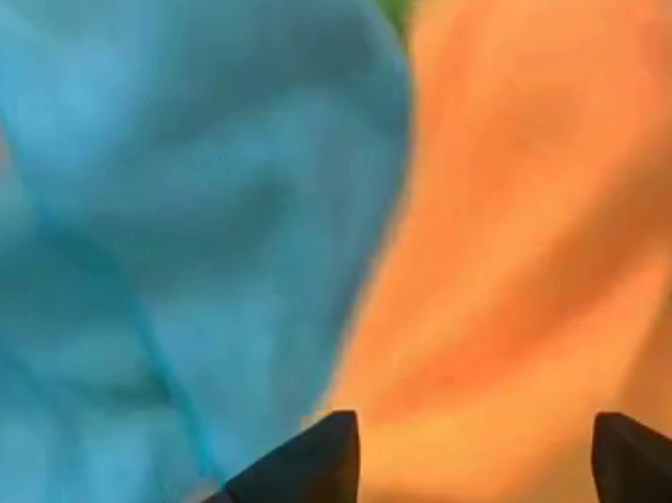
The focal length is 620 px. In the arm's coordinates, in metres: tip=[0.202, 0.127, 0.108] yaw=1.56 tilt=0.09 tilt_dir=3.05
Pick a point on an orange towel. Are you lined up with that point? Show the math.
Orange towel: at (585, 126)
Going straight down, the gripper lands at: (466, 363)
Gap right in the image: about 0.029 m
Gap up in the image: about 0.058 m
Image right, in the arm's axes = (cos(yaw), sin(yaw)) = (cos(1.56), sin(1.56)) = (0.011, 1.000)
Image up, in the arm's axes = (-sin(yaw), cos(yaw)) = (-1.000, 0.011)
Move = gap right * image right + gap up * image up = 0.029 * (0.011, 1.000) + 0.058 * (-1.000, 0.011) = (-0.058, 0.030) m
Target = tip + move = (0.202, 0.127) + (-0.058, 0.030) = (0.144, 0.157) m
Distance to move = sqrt((-0.058)^2 + 0.030^2) = 0.065 m
Lined up (within 0.02 m)? 0.065 >= 0.02, so no
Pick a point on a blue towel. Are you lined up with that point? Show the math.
Blue towel: at (112, 285)
Going straight down, the gripper lands at: (466, 363)
Gap right in the image: about -0.104 m
Gap up in the image: about 0.015 m
Image right, in the arm's axes = (cos(yaw), sin(yaw)) = (cos(1.56), sin(1.56)) = (0.011, 1.000)
Image up, in the arm's axes = (-sin(yaw), cos(yaw)) = (-1.000, 0.011)
Move = gap right * image right + gap up * image up = -0.104 * (0.011, 1.000) + 0.015 * (-1.000, 0.011) = (-0.016, -0.104) m
Target = tip + move = (0.202, 0.127) + (-0.016, -0.104) = (0.186, 0.023) m
Distance to move = sqrt((-0.016)^2 + (-0.104)^2) = 0.105 m
Lined up (within 0.02 m)? 0.105 >= 0.02, so no
